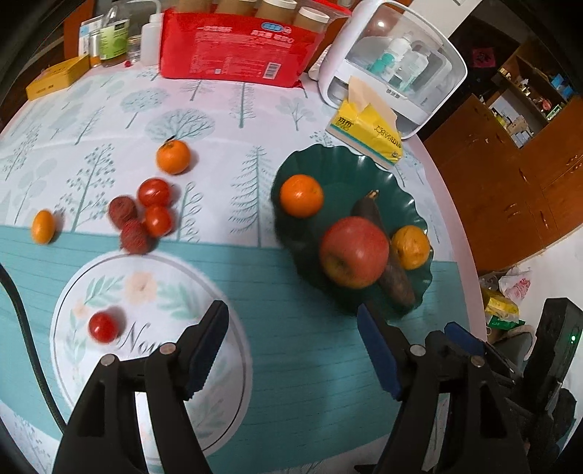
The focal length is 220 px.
Should a rope on the dark green scalloped plate at (408,204) be pulled rightwards to centre it in the frame?
no
If a curtain were drawn across the photo starting from the right edge, would the blackened banana be hidden before the centre is?
yes
